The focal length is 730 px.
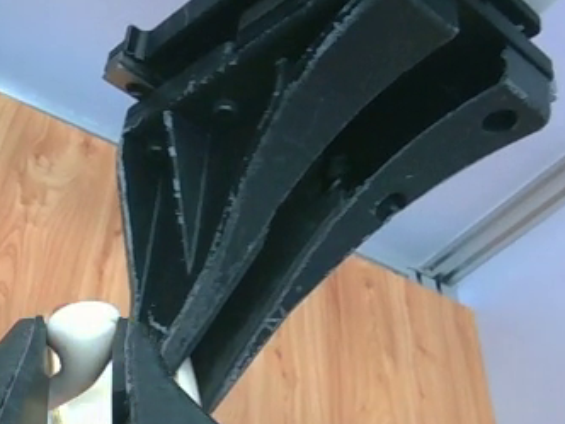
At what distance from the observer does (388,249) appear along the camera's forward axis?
972 millimetres

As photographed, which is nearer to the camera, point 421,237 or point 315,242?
point 315,242

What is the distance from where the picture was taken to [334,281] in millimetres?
825

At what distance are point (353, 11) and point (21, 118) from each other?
61.1 cm

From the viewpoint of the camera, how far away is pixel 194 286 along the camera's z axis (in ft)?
0.609

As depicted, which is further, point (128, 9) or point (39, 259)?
point (128, 9)

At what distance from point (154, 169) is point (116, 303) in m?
0.440

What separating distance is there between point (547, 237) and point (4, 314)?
1.997 feet

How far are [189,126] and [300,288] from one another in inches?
2.12

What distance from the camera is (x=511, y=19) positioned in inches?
7.45

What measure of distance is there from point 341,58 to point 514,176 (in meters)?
0.770

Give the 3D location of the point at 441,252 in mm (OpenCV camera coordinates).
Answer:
(188, 52, 978)

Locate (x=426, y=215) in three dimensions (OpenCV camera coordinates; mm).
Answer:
(163, 6, 939)

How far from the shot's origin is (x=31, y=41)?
0.755 meters

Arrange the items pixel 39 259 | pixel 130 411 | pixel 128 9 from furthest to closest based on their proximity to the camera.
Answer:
pixel 128 9 > pixel 39 259 > pixel 130 411

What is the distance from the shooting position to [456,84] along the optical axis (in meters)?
0.187

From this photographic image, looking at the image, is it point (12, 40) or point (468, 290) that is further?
point (468, 290)

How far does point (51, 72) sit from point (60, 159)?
13.5cm

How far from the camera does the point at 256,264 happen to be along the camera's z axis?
20.0 cm

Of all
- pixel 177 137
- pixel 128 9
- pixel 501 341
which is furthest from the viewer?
pixel 501 341

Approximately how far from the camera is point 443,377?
83.0 cm

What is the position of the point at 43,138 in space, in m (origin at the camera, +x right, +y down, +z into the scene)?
(-0.237, -0.075, 0.705)

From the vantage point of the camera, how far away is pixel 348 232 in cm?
19.9
